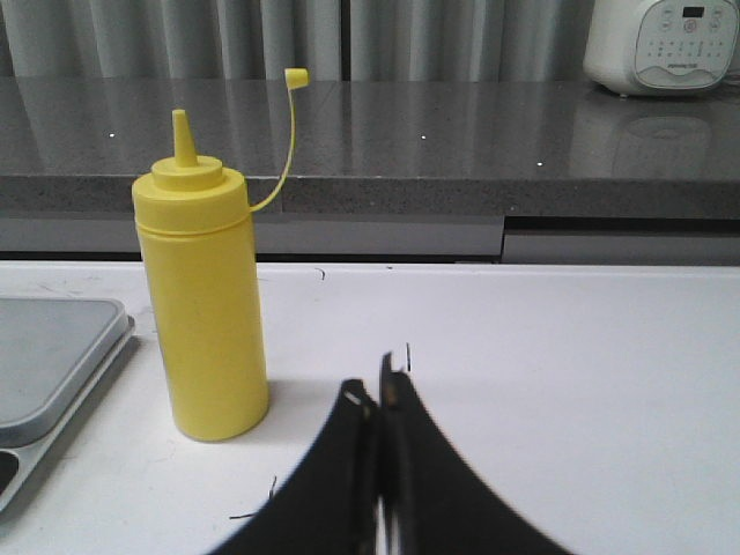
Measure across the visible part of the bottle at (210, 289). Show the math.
Real size: about 19.5 cm
Edge pixels: (189, 123), (229, 437)
Size in the image = sqrt((229 - 189)^2 + (437 - 123)^2) = 317 px
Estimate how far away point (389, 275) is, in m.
0.572
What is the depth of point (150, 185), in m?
0.311
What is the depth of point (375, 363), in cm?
44.2
